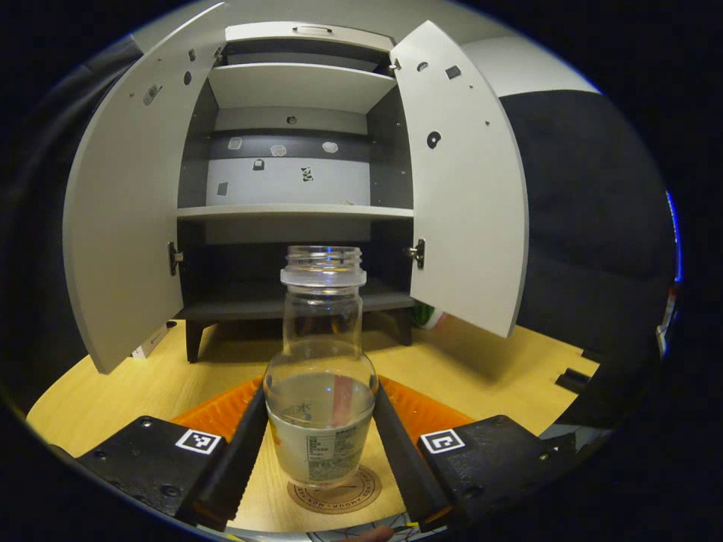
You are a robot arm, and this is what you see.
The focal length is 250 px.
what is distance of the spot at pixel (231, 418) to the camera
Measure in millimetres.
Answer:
Its depth is about 81 millimetres.
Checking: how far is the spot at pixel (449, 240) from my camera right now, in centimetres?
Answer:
The depth is 38.9 centimetres.
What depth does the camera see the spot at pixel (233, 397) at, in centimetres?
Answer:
10.0 centimetres or so.
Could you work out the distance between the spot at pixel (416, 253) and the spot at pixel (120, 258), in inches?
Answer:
The distance is about 18.7 inches.
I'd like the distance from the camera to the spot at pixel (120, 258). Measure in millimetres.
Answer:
I'd say 151 millimetres.
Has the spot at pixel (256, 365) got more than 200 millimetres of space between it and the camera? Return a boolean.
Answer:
True
